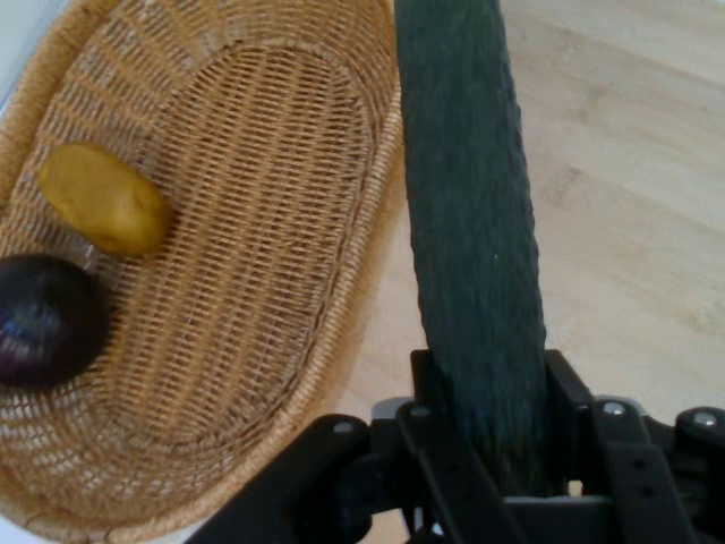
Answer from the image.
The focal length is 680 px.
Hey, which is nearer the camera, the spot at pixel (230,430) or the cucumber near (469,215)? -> cucumber near (469,215)
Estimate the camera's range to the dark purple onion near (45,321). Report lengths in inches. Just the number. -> 15.1
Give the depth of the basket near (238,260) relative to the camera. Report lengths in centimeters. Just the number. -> 42.4
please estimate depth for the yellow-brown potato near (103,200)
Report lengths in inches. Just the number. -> 15.8
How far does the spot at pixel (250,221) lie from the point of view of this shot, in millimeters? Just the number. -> 429
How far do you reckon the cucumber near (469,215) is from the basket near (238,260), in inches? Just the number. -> 11.2
